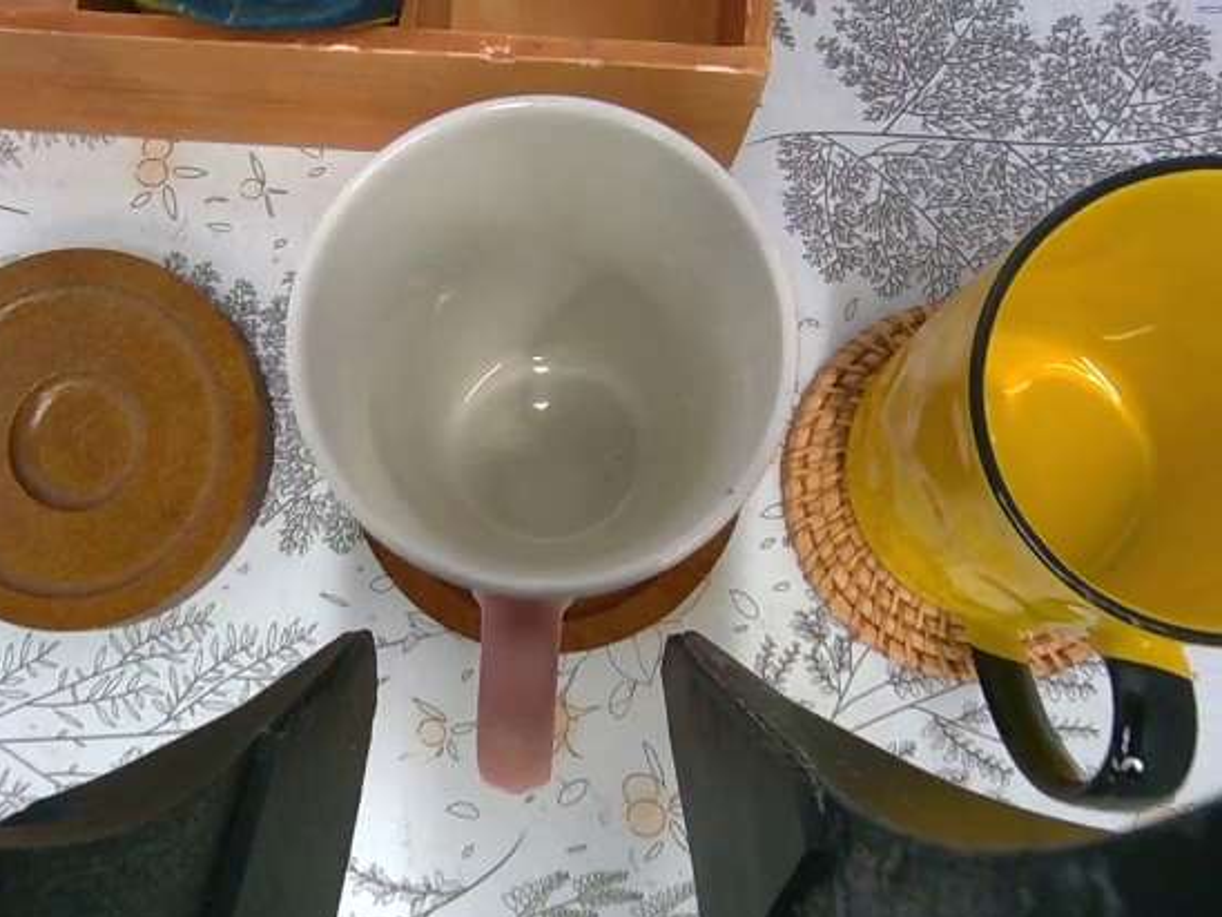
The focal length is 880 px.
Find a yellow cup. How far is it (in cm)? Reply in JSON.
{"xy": [1038, 478], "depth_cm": 23.0}
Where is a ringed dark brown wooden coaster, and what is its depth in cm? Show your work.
Location: (81, 433)
Endpoints: (80, 251), (80, 628)
Apparent size = 628 − 251 = 377 px
Physical size ≈ 10.7 cm
Depth = focal length × physical size ÷ apparent size = 880 × 10.7 ÷ 377 = 25.0 cm
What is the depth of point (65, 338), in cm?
24.8
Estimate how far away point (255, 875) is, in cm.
8.6
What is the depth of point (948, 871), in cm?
5.1
